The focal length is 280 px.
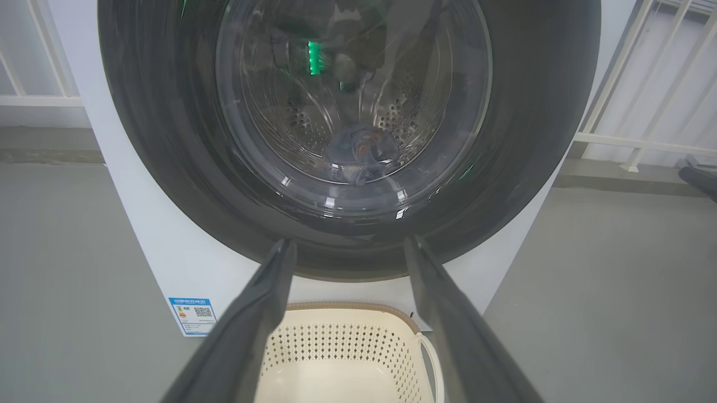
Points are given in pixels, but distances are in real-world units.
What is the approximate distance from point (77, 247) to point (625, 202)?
188.9 centimetres

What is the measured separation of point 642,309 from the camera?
0.637 m

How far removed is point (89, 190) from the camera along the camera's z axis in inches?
29.51

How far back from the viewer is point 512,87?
0.889 feet

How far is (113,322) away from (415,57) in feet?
2.230

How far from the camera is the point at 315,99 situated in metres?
0.328

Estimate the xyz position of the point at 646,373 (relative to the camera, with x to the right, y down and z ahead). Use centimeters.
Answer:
(56.5, 35.0, 49.4)

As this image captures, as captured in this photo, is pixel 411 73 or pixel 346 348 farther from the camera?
pixel 346 348

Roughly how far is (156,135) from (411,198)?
29.1 cm

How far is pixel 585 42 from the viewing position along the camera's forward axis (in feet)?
0.781

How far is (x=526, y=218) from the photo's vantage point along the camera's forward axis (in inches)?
15.60

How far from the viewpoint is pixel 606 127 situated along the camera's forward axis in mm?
1227

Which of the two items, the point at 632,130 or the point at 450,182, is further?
the point at 632,130

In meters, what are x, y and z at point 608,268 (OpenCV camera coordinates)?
(0.730, 0.215, 0.766)

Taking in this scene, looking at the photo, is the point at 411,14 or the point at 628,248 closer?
the point at 411,14

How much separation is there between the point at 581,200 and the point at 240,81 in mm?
1375

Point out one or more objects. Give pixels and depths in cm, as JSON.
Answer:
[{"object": "steel drum", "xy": [404, 112], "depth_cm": 33.9}]

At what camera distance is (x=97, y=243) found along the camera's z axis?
60.9 centimetres
